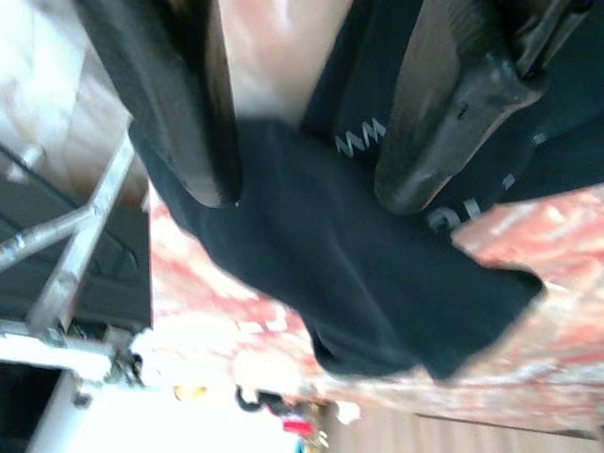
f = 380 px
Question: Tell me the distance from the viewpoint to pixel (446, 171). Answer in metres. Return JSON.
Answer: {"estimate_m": 0.076}

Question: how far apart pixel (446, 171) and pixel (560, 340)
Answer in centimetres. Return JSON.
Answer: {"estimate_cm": 50.6}

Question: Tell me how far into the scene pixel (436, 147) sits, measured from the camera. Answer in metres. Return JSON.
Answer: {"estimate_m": 0.068}

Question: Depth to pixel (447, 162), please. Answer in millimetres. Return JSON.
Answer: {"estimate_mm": 72}

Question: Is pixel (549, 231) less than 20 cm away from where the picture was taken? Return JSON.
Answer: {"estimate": false}

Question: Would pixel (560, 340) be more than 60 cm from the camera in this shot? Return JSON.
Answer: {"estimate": false}

